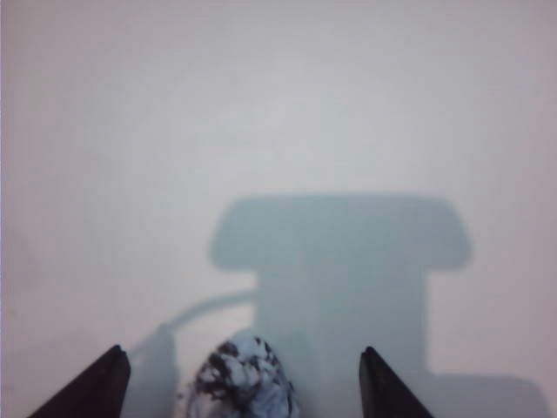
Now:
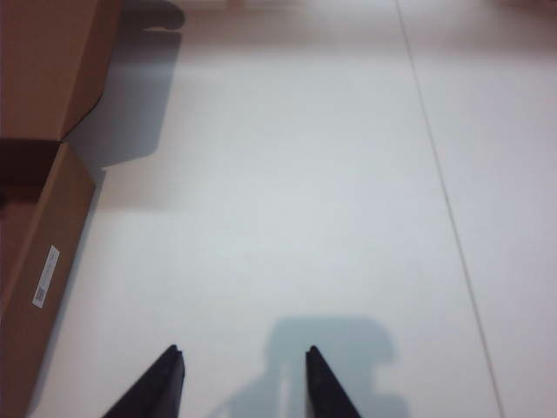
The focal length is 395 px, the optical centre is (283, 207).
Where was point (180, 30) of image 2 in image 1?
out of view
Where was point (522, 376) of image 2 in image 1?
out of view
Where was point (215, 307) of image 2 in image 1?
[209, 49]
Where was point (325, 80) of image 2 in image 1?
out of view
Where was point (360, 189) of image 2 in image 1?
out of view
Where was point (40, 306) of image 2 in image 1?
out of view
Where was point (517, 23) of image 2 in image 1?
out of view
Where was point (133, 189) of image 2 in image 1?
out of view
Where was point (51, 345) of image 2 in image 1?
out of view
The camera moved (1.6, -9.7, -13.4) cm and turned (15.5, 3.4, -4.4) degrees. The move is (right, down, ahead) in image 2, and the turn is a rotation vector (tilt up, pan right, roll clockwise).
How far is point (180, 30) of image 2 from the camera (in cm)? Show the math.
Match in image 1: out of view, so can't triangulate
Estimated depth ≈ 46.4 cm
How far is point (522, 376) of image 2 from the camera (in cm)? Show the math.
Match in image 1: out of view, so can't triangulate
Estimated depth ≈ 27.8 cm
